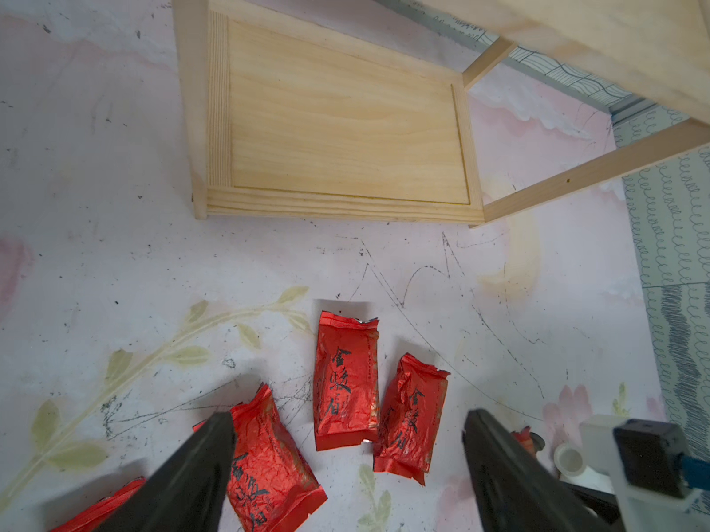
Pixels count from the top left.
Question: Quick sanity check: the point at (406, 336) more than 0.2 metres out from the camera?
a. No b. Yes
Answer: b.

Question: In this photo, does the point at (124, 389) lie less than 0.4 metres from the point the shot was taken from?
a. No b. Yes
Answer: b.

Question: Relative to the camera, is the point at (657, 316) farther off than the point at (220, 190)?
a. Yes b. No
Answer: a.

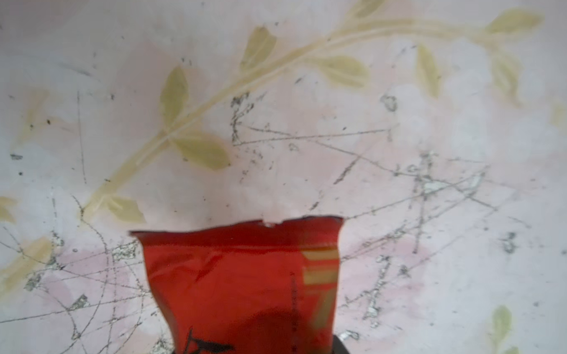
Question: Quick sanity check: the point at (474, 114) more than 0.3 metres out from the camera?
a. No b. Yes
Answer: a.

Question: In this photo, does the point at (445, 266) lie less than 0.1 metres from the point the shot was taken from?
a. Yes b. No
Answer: b.

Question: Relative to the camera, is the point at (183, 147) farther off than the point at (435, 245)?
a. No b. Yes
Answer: a.

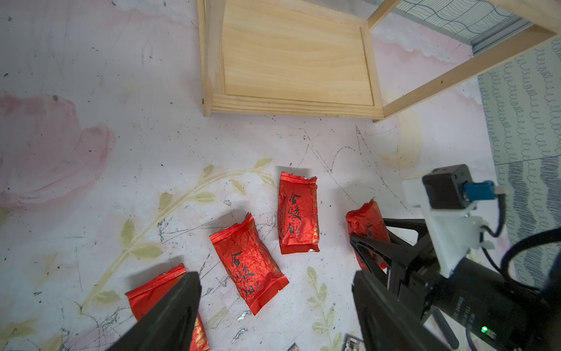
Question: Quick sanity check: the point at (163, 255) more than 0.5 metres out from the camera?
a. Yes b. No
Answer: b.

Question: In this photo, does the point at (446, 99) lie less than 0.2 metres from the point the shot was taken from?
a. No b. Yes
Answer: a.

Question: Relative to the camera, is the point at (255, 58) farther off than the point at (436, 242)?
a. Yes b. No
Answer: a.

